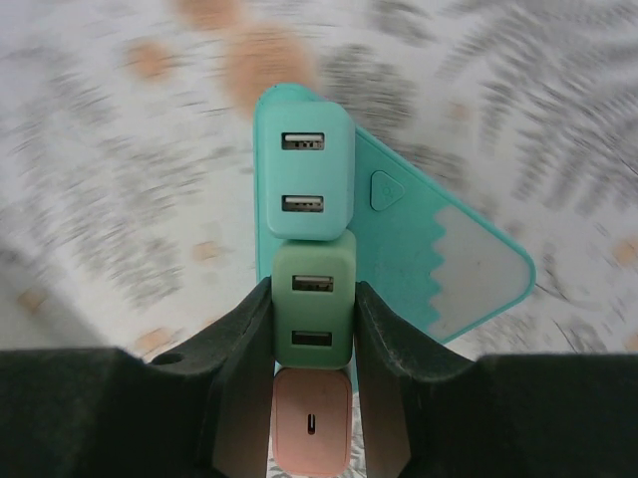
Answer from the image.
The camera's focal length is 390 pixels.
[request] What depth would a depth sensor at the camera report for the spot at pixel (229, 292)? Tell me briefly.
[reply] About 20.0 cm.
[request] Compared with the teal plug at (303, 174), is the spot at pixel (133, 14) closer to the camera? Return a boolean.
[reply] false
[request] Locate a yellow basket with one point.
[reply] The camera can't see the yellow basket from here.
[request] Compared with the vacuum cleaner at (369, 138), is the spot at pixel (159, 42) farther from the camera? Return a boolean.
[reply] I can't tell, because I don't see any vacuum cleaner.
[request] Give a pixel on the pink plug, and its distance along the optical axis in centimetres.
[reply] (311, 423), 13.1 cm
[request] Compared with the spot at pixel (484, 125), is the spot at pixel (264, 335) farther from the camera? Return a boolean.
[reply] false
